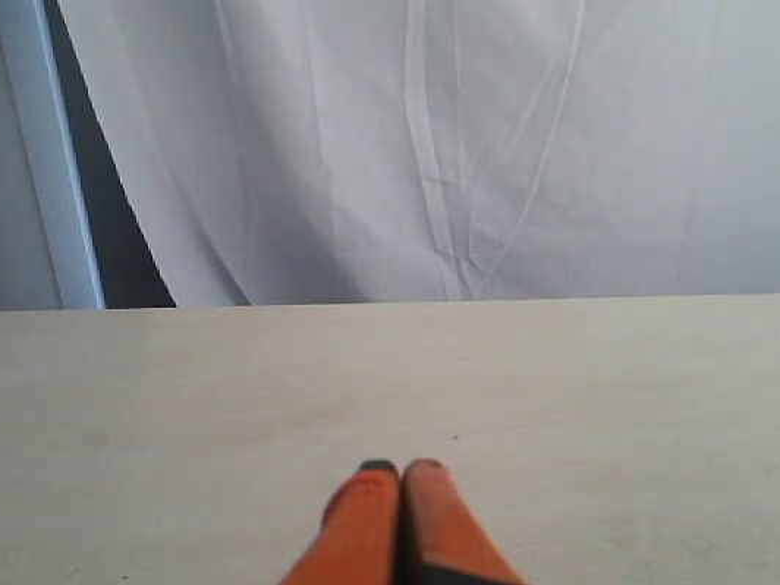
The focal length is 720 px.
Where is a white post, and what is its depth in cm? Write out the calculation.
Location: (49, 163)
Opposite edges: (26, 158), (72, 149)
Apparent span = sqrt((72 - 26)**2 + (158 - 149)**2) = 47 px
Actual span ~ 6.3 cm
Distance = focal length * actual span / apparent span = 720 * 6.3 / 47 = 96.5 cm
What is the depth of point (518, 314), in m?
0.687
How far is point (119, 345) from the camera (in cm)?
65.2
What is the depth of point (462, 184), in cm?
79.0
